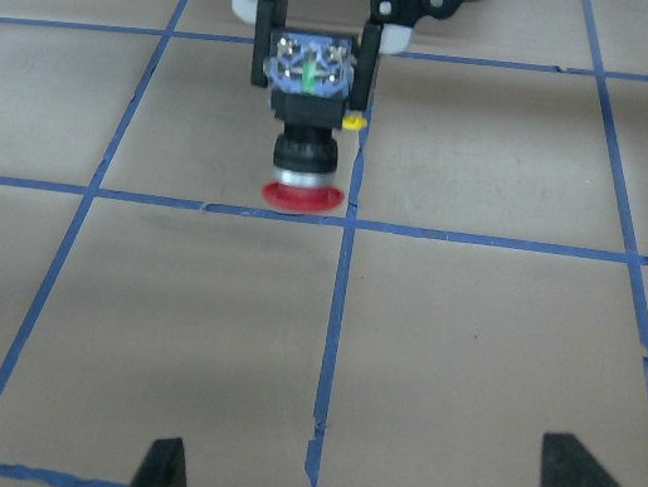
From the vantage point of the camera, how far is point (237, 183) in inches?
20.91

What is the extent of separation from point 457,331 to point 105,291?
0.926 ft

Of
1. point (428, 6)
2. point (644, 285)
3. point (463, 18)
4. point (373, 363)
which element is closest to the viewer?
point (428, 6)

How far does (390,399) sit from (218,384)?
127 millimetres

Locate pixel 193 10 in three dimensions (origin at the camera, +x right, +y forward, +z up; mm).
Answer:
(-151, 668, 269)

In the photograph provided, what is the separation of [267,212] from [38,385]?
0.226 m

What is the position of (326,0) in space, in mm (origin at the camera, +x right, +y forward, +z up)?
(3, 684, 287)

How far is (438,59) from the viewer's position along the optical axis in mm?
633

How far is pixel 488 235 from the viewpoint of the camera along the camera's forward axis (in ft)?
1.665

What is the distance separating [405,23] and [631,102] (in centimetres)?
38.6

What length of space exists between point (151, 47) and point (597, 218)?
1.590ft

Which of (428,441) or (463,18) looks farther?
(463,18)

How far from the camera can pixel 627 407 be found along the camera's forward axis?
0.429 m

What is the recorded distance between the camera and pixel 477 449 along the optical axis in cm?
40.9

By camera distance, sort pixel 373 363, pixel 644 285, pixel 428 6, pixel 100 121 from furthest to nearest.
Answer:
pixel 100 121 → pixel 644 285 → pixel 373 363 → pixel 428 6

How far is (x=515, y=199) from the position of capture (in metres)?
0.530

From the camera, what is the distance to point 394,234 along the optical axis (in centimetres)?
50.5

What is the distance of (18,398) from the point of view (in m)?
0.418

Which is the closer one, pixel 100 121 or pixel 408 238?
pixel 408 238

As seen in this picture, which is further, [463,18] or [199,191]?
[463,18]

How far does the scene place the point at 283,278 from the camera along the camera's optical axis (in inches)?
18.83

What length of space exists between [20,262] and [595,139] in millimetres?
540

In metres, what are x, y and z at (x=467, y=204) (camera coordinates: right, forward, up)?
(0.129, 0.526, 0.035)
